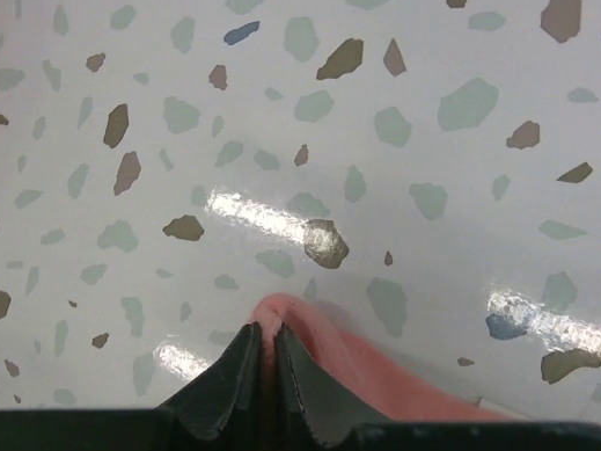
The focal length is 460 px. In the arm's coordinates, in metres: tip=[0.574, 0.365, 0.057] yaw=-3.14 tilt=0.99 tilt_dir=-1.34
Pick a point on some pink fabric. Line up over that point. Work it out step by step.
Pink fabric: at (395, 392)
Spot straight below the gripper: (269, 335)
Error right in the picture ~ 0.037 m
Error up in the picture ~ -0.021 m
Picture right, in the arm's axes = (cos(yaw), sin(yaw)) = (cos(-3.14), sin(-3.14)) = (-1.000, -0.002)
Picture up, in the arm's axes = (-sin(yaw), cos(yaw)) = (0.002, -1.000)
Move = error right * picture right + error up * picture up = 0.037 * (-1.000, -0.002) + (-0.021) * (0.002, -1.000) = (-0.037, 0.021) m
Goal = tip + move = (0.574, 0.365) + (-0.037, 0.021) = (0.537, 0.386) m
Distance to move = sqrt((-0.037)**2 + 0.021**2) = 0.043 m
Lined up to begin with (within 0.02 m)? 0.043 >= 0.02, so no
